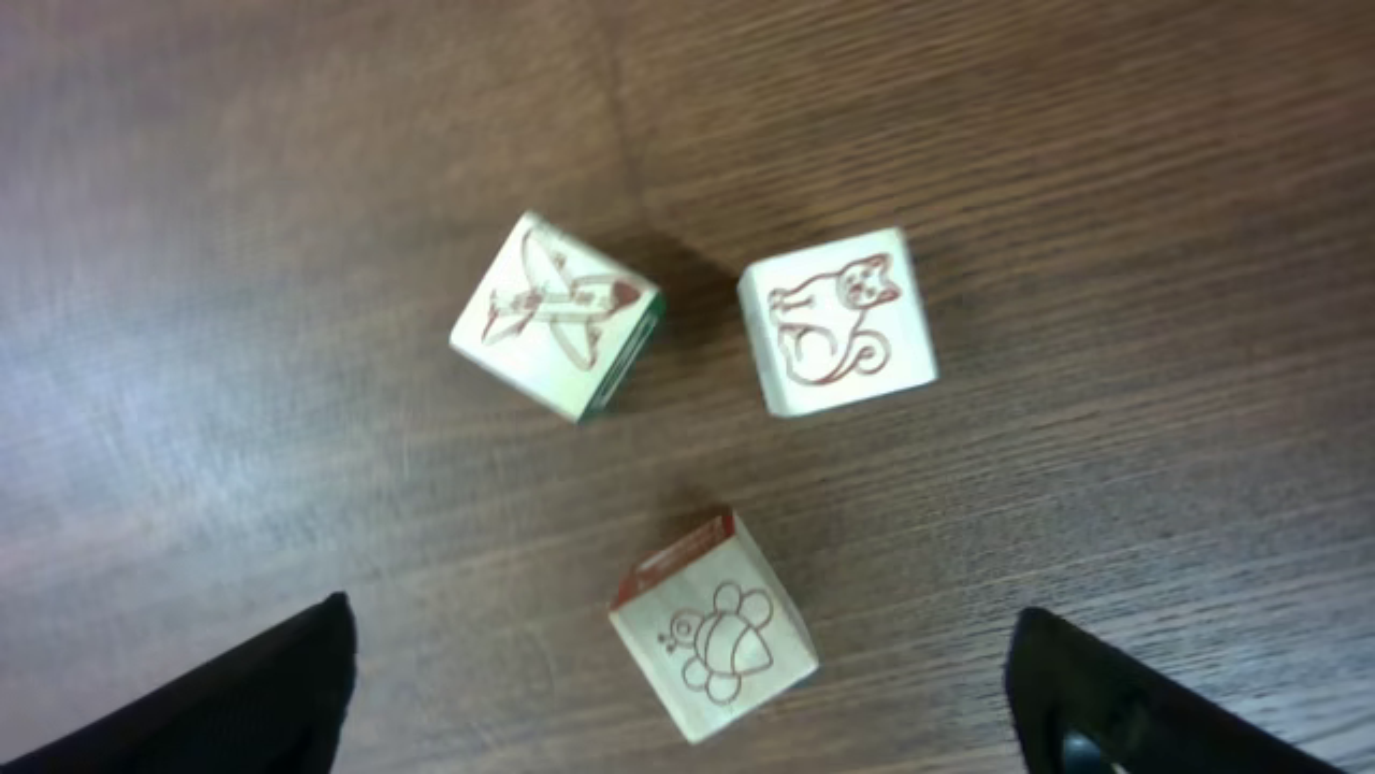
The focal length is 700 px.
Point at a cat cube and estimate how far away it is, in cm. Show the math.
Pixel: (828, 297)
Opposite edges: (817, 246), (855, 400)
Size in the image = √((855 − 817)² + (400 − 246)²) = 159 px
Real size ≈ 3.0 cm
Depth = focal length × real size / size in the image = 700 × 3.0 / 159 = 13.2 cm
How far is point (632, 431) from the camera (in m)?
0.164
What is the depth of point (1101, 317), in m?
0.161
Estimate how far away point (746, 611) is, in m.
0.132
